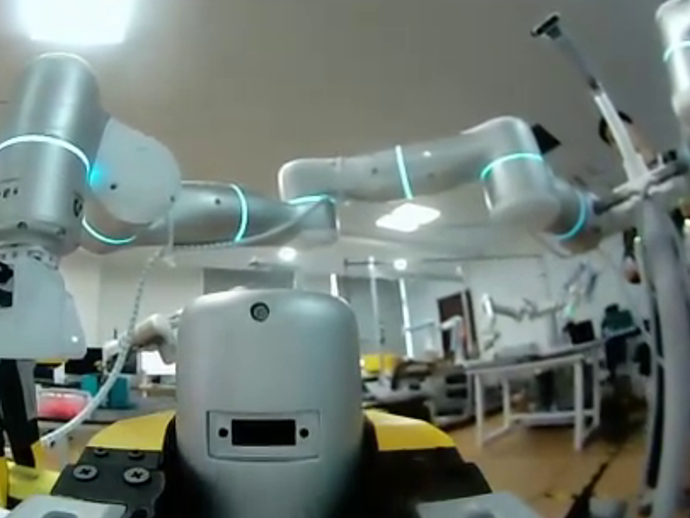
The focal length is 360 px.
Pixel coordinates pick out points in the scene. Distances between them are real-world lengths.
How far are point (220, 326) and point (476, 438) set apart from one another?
3761mm

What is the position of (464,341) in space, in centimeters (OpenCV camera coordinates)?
(178.0, 118.5, 501.7)

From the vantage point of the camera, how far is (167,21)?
1.48 meters

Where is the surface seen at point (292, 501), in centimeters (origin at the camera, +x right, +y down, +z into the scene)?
(-1.0, 5.6, 6.9)

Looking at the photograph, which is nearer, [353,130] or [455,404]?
[353,130]

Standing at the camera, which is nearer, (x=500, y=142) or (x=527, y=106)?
(x=500, y=142)

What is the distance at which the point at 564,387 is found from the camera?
2.86 metres

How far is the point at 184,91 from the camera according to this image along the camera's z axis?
2025 mm

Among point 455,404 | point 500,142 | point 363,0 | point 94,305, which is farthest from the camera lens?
point 455,404

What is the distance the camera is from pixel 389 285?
5.34 metres

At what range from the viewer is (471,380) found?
168.40 inches

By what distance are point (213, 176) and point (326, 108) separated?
1.28 metres

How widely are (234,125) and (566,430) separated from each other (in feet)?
12.52

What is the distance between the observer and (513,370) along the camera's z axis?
2895 mm

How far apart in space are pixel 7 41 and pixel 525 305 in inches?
196.03

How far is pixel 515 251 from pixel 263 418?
5810 mm

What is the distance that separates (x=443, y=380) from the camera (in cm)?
449.9

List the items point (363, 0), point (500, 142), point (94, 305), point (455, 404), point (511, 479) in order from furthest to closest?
point (455, 404) → point (94, 305) → point (511, 479) → point (363, 0) → point (500, 142)

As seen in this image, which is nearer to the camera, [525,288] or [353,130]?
[353,130]

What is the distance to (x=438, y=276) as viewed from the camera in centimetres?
537.3

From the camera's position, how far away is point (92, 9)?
1144mm

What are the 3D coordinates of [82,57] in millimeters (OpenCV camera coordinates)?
(-1485, -1236, 1468)

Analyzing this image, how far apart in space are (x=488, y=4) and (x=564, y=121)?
1644mm
